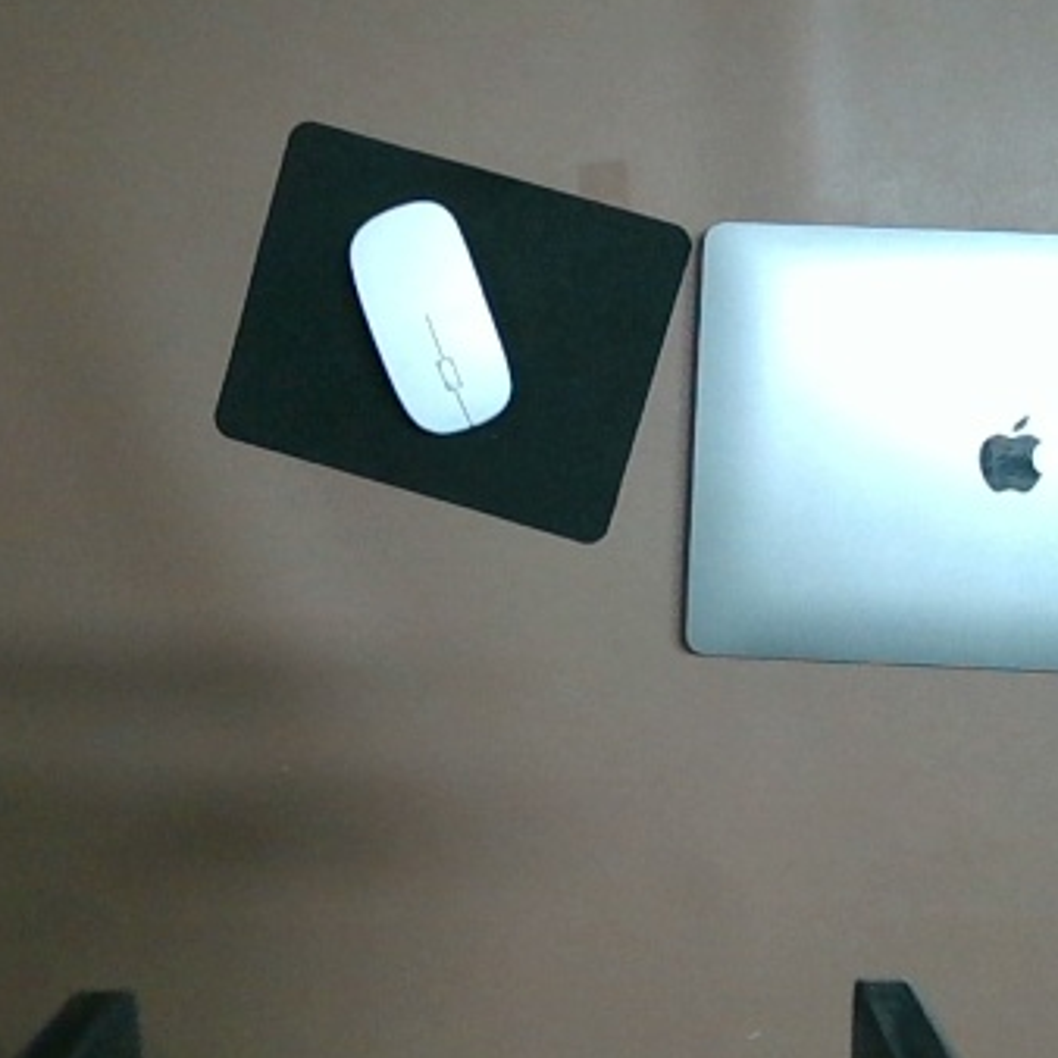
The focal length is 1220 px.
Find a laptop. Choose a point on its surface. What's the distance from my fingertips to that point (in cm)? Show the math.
Where the fingertips would meet: at (503, 1010), depth ≈ 16.4 cm
Laptop: at (990, 446), depth ≈ 58.7 cm
Forward = object depth - fingertip depth = 58.7 - 16.4 = 42.3 cm
Right of the fingertips ≈ 20.9 cm
Down from the fingertips ≈ -11.4 cm
Total distance = √(forward² + right² + down²) = √(42.3² + 20.9² + (-11.4)²) = 48.5 cm
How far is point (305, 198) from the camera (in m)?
0.605
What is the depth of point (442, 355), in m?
0.589
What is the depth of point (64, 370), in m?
0.622
